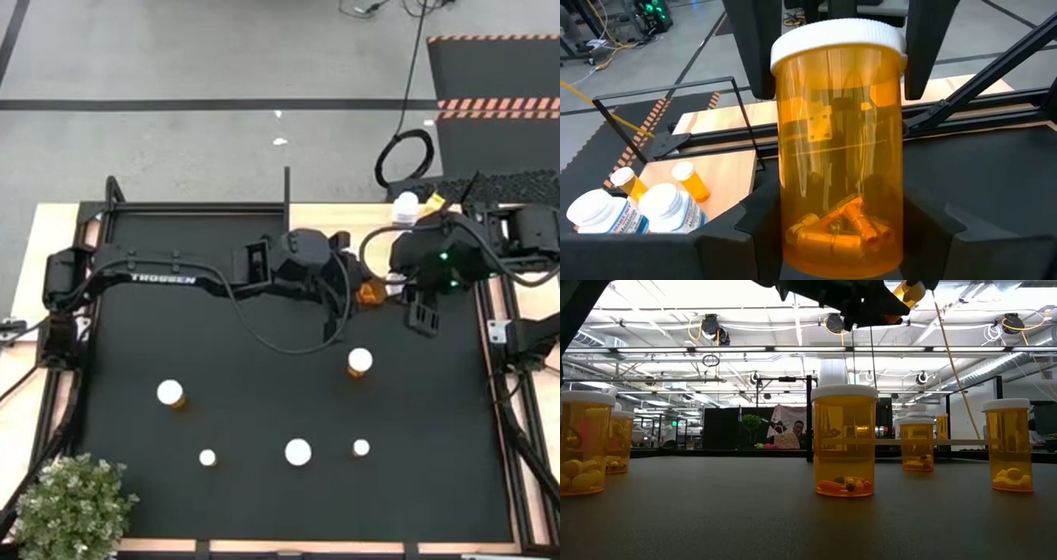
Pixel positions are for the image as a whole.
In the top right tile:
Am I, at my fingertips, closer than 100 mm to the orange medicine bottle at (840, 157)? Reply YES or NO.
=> YES
